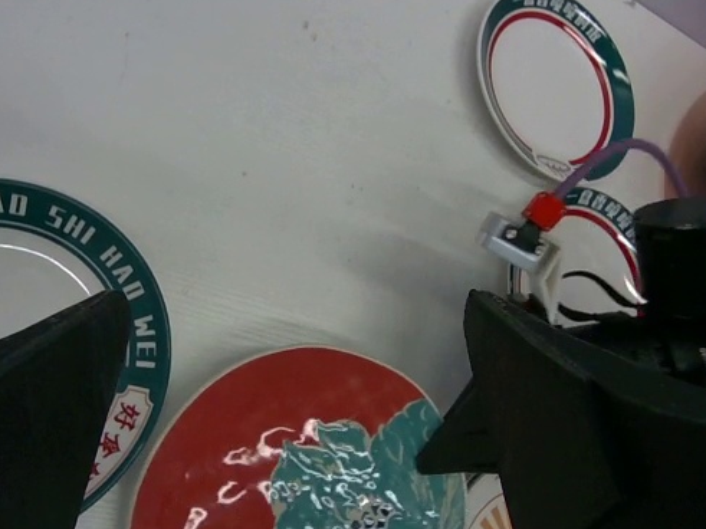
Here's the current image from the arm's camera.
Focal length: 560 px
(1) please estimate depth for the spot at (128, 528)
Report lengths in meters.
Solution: 0.307 m.
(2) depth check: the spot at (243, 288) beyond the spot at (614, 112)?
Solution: No.
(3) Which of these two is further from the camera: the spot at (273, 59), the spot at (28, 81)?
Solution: The spot at (273, 59).
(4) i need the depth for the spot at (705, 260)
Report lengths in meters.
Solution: 0.298 m.
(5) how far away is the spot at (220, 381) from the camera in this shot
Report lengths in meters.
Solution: 0.342 m.
